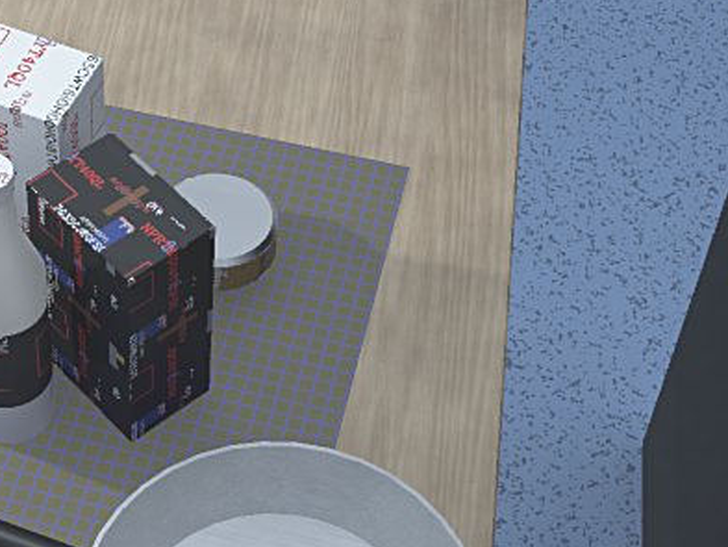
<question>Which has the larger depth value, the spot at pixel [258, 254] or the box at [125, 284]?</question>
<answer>The spot at pixel [258, 254]</answer>
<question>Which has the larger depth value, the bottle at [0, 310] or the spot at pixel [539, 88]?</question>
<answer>The spot at pixel [539, 88]</answer>
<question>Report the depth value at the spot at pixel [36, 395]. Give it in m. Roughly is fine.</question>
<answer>Approx. 1.2 m</answer>
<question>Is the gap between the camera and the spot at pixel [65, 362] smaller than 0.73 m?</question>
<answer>No</answer>
